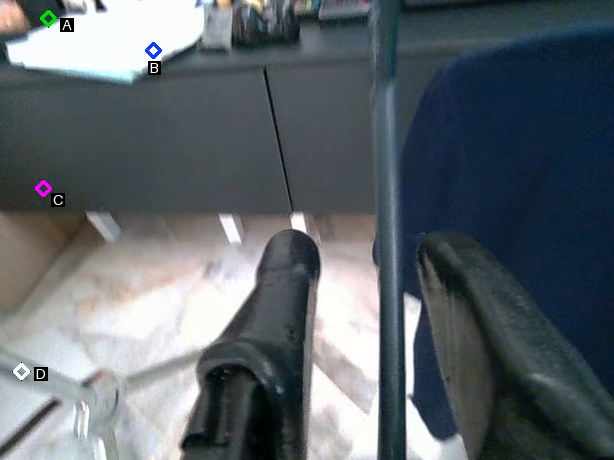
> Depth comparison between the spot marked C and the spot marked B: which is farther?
The spot marked C is farther.
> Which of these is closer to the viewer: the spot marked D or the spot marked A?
Looks like the spot marked D.
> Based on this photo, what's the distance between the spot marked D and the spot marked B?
roughly 0.511 m
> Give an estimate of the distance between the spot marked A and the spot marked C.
Around 0.385 m, point to point.
